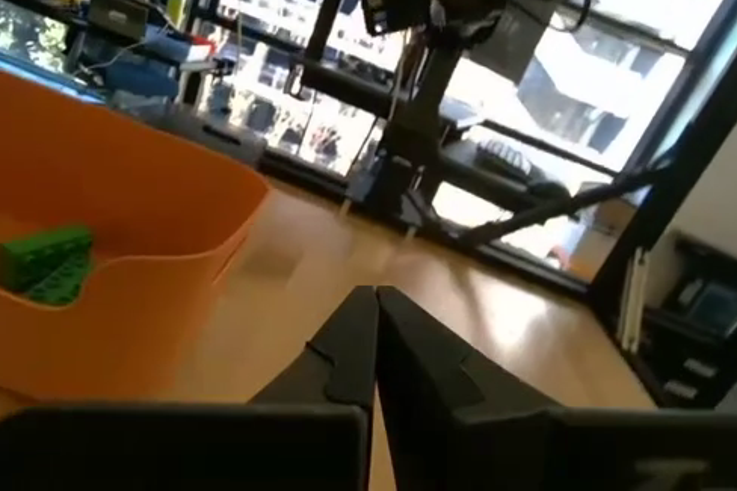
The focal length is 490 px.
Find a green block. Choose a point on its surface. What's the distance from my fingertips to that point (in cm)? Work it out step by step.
Where the fingertips would meet: pixel (376, 309), depth: about 11.0 cm
Green block: pixel (32, 256), depth: about 33.5 cm
Forward = object depth - fingertip depth = 33.5 - 11.0 = 22.5 cm
Right of the fingertips: about -21.6 cm
Down from the fingertips: about 0.3 cm
Total distance = sqrt(forward^2 + right^2 + down^2) = sqrt(22.5^2 + (-21.6)^2 + 0.3^2) = 31.2 cm
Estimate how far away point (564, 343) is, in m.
0.606
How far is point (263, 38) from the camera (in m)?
3.428
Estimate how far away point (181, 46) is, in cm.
199.4
